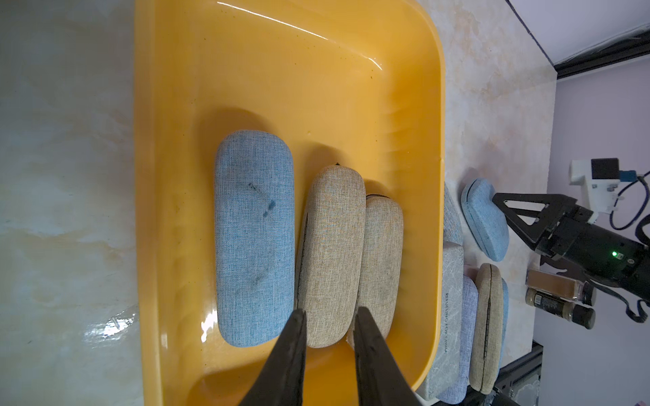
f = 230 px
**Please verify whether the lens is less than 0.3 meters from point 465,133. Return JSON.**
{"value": false}

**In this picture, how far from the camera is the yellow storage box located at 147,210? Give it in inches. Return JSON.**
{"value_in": 4.3}

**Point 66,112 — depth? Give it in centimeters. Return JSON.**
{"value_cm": 14.2}

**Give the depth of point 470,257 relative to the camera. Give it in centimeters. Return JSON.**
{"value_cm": 40.3}

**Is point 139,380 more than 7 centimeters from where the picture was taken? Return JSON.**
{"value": true}

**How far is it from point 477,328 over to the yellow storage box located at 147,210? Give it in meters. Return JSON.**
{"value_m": 0.388}

